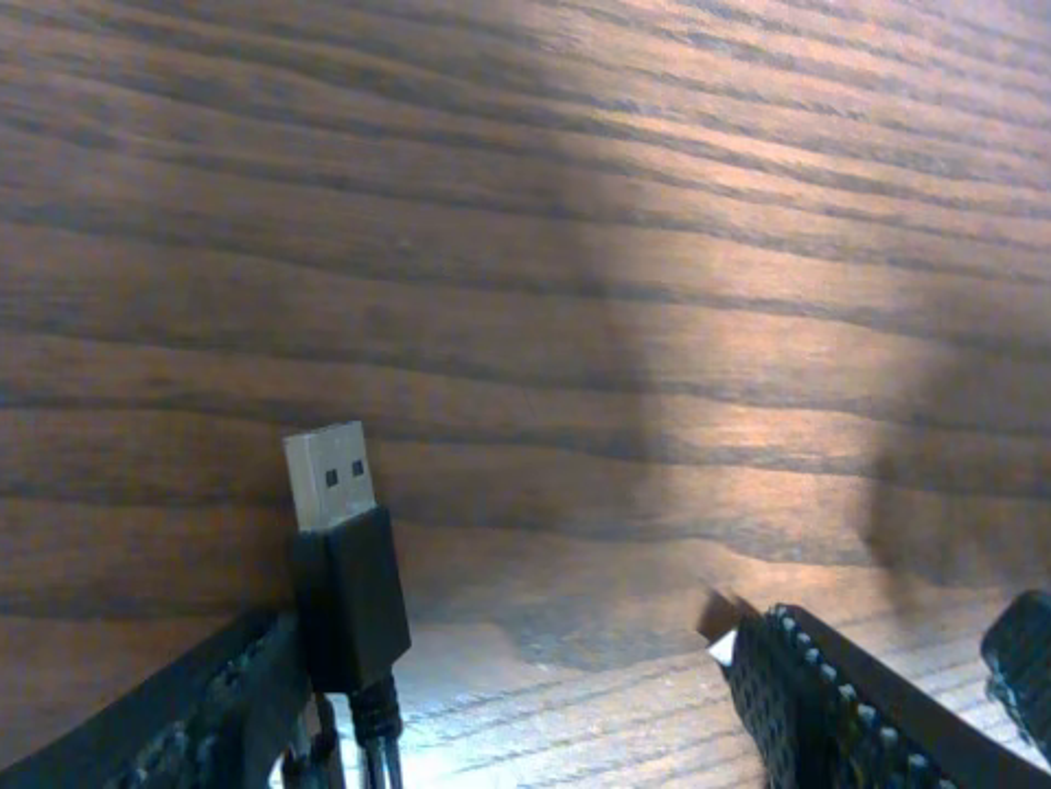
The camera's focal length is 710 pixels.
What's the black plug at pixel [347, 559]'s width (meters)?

0.013 m

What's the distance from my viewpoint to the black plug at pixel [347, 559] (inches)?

3.6 in

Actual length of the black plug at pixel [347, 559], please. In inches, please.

1.3 in

